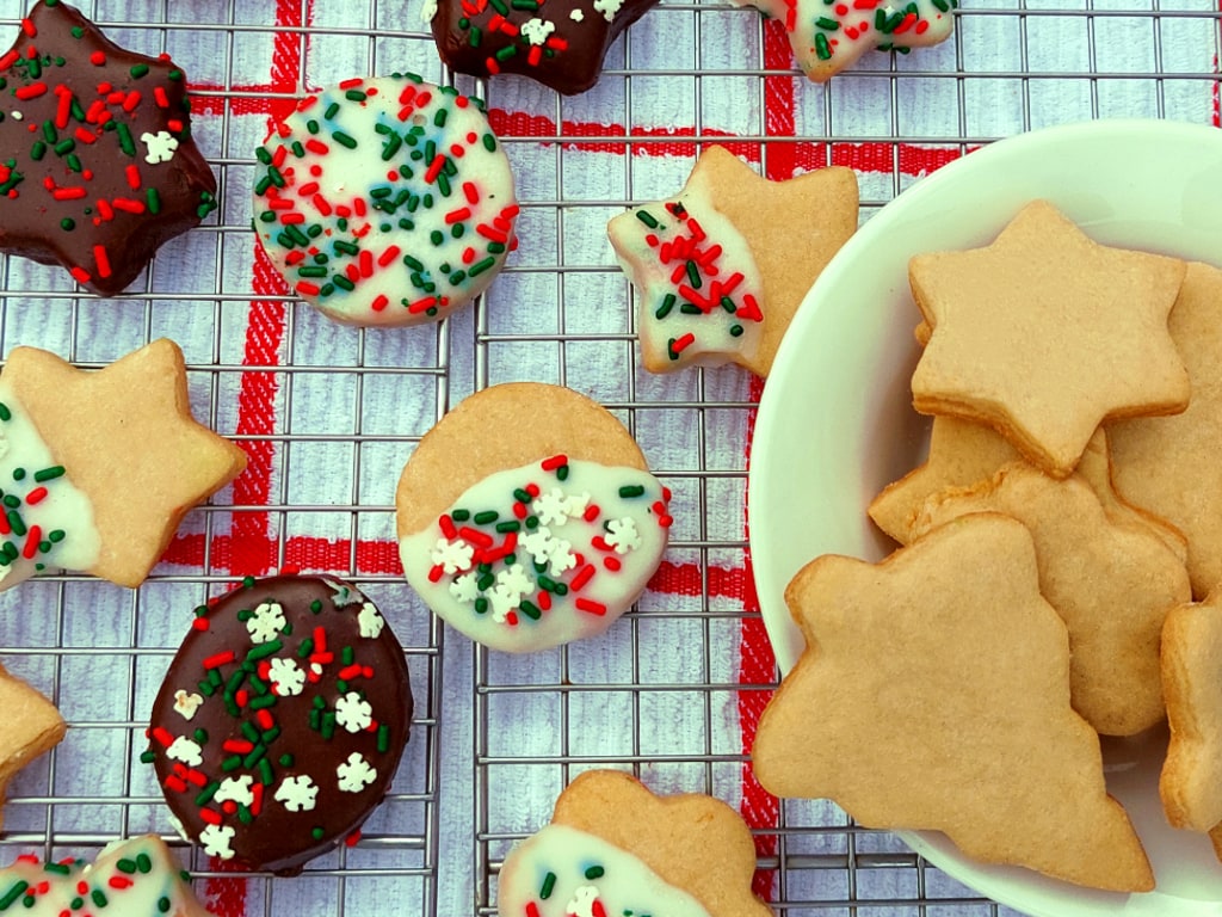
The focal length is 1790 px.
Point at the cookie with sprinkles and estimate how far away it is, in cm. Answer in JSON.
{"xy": [281, 720], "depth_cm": 38.6}
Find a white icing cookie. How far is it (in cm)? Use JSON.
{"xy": [542, 553], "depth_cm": 38.7}
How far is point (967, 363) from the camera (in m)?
0.34
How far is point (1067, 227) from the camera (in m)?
0.34
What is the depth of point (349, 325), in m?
0.41
